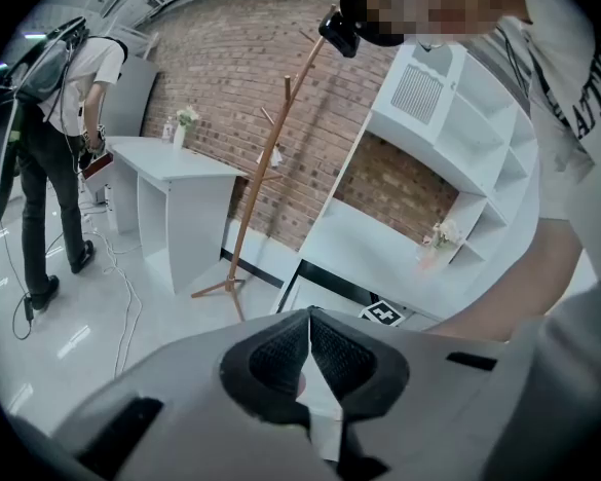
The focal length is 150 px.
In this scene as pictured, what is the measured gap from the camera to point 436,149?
1.442 ft

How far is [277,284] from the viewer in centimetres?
125.2

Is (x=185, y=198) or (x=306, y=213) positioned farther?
(x=306, y=213)

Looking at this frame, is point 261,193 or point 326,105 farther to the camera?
point 261,193

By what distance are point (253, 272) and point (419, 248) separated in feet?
3.986

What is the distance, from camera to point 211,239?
37.68 inches

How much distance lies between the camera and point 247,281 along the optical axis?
1174 millimetres

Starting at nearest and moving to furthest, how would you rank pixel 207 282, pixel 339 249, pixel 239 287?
pixel 339 249
pixel 207 282
pixel 239 287

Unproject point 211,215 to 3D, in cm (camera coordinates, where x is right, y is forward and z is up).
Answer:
(-52.4, 83.5, 14.4)

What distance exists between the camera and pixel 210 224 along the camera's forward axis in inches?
34.34

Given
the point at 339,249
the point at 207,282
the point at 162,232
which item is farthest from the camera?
the point at 207,282

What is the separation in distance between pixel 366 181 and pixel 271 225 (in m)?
0.684

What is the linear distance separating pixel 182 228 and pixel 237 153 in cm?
61.9

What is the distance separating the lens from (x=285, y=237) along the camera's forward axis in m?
1.097

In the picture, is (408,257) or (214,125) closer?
(408,257)

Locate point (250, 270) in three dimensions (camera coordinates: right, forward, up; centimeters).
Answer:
(-41.9, 125.7, -25.4)

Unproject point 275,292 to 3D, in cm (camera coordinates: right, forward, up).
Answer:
(-19.7, 120.6, -41.6)

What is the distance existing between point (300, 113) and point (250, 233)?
880 mm

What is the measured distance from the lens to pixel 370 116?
1.521 feet

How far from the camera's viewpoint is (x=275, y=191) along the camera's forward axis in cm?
98.1

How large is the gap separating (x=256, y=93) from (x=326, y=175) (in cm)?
72.4

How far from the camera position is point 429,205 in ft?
2.551

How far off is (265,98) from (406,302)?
4.079 ft
